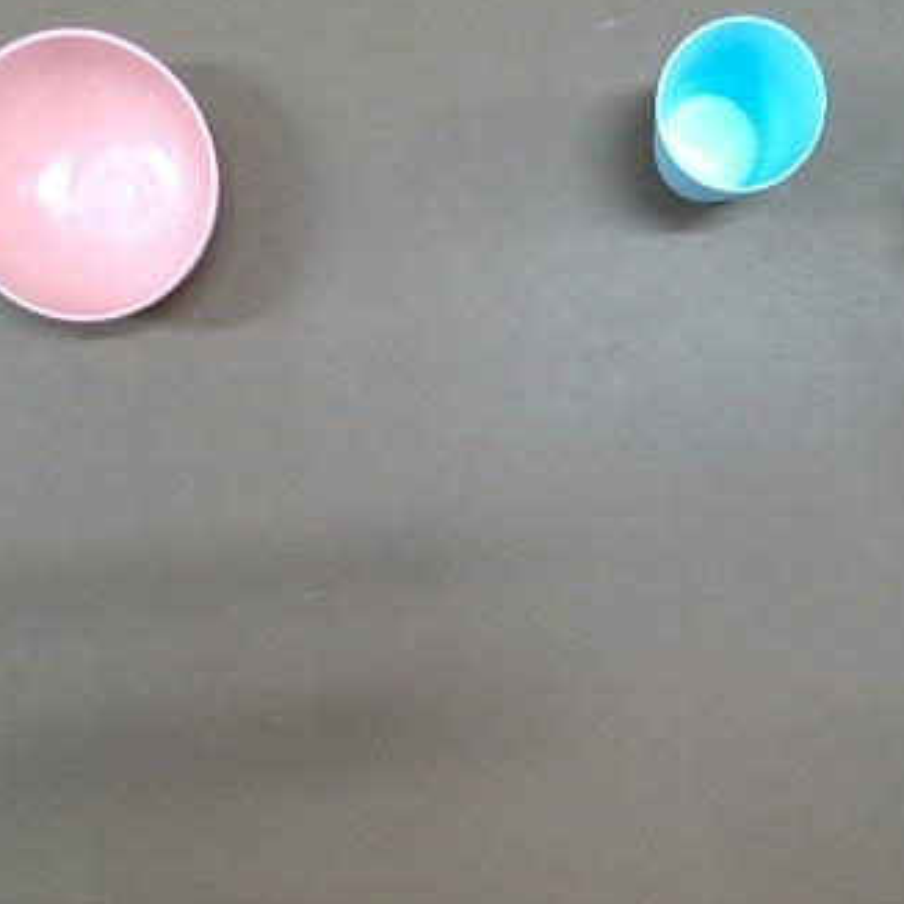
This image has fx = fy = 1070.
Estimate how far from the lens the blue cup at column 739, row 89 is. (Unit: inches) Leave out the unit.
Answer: 21.3
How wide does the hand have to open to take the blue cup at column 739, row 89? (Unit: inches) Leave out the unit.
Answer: 3.3
